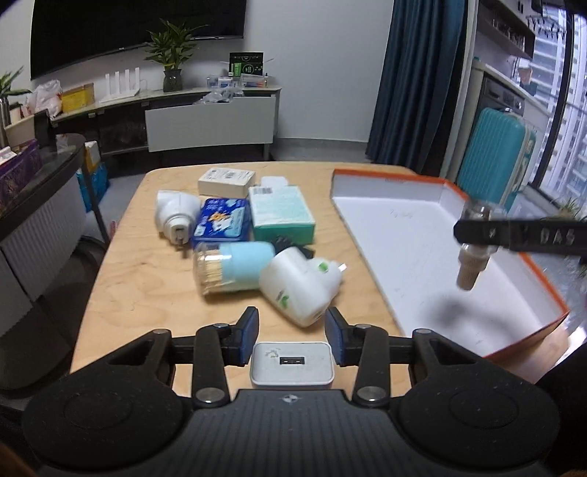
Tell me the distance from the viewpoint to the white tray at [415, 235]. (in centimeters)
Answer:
Maybe 35.7cm.
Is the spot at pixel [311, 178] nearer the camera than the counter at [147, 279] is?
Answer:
nope
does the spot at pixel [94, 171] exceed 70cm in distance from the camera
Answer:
yep
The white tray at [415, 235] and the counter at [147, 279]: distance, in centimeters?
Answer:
About 34.2cm, straight-line.
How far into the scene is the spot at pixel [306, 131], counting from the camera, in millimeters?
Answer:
It's roughly 1677mm from the lens.
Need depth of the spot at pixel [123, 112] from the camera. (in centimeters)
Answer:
Depth: 102.3cm.
